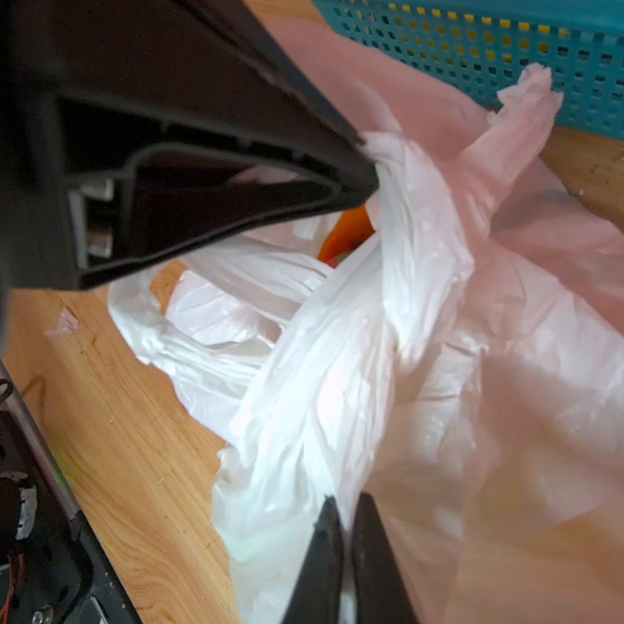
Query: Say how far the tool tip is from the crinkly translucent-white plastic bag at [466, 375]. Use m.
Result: Approx. 0.05 metres
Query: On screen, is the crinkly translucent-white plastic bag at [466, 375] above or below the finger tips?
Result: Above
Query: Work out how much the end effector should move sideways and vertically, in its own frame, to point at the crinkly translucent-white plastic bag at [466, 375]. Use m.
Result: Right 0.03 metres and up 0.03 metres
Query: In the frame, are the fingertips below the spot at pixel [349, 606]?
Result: No
